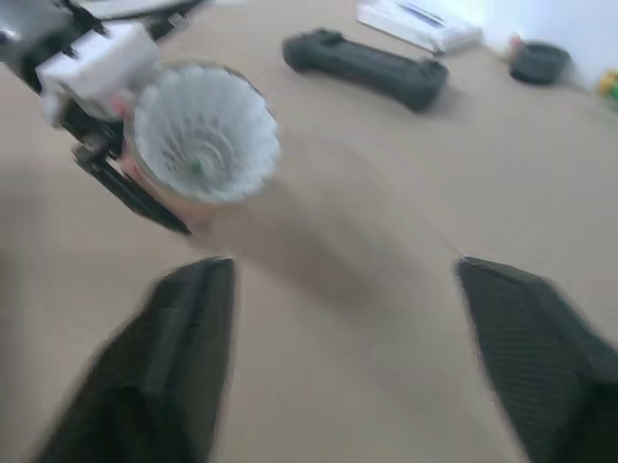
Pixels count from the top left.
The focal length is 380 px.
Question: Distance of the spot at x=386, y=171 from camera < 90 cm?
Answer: yep

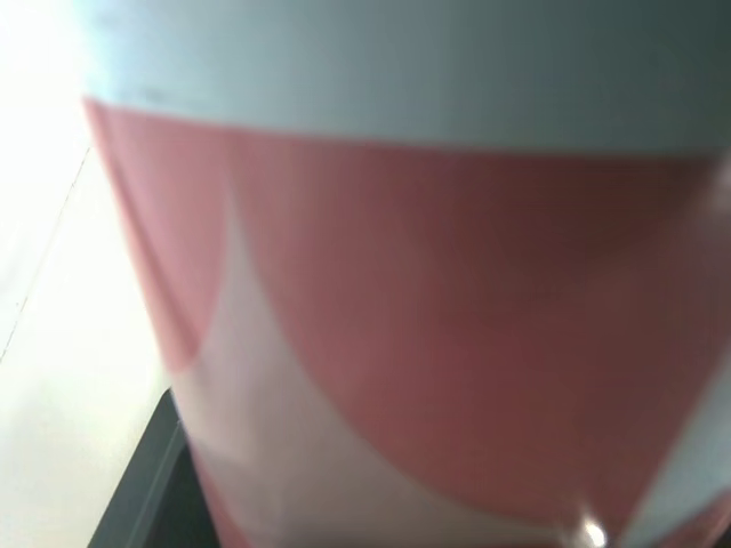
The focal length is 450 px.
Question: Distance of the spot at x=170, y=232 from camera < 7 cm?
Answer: nope

